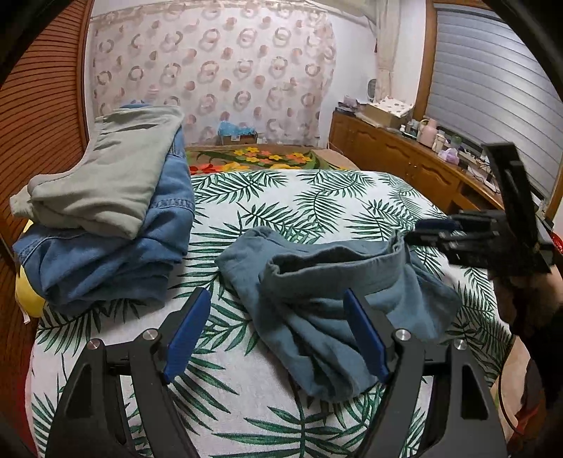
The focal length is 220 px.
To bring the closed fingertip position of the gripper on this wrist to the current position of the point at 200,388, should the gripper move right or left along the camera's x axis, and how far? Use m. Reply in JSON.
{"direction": "left", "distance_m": 0.049}

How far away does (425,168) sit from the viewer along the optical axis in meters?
1.12

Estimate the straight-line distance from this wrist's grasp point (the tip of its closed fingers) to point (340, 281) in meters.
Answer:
0.04

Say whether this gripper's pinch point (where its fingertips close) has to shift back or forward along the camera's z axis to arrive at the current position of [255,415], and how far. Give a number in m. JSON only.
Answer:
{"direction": "back", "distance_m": 0.028}

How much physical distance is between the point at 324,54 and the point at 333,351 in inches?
87.57

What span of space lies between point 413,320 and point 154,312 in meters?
0.22

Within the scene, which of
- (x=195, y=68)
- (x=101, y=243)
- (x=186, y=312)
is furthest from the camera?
(x=195, y=68)

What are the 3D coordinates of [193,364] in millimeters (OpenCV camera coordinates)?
(-57, 88, 124)

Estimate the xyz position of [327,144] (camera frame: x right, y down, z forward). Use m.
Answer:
(0.531, -0.937, 2.050)

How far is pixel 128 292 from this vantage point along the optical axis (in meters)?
0.13

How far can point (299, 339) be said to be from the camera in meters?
0.13

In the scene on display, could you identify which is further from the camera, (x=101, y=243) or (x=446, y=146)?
(x=446, y=146)

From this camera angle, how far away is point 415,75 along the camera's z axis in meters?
1.20

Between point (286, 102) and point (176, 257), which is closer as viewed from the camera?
point (176, 257)

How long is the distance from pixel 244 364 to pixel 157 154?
0.18 metres

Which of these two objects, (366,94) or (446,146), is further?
(366,94)

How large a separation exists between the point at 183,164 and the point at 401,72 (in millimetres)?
2209

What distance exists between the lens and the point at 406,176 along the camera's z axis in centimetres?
128.2

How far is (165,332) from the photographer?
73mm

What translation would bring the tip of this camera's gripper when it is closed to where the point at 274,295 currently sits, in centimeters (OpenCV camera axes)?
(-0.1, 0.4, 1.1)

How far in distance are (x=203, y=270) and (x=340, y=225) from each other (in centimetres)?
17.6

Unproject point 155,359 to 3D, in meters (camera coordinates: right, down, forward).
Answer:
(-0.043, 0.044, 0.061)

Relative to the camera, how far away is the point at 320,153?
1323 millimetres

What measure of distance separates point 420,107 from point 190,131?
2.01m

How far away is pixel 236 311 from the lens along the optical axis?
6.43 inches

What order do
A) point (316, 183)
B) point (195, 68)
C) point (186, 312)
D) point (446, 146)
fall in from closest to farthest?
point (186, 312) → point (316, 183) → point (446, 146) → point (195, 68)

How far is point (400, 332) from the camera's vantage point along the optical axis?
6.9cm
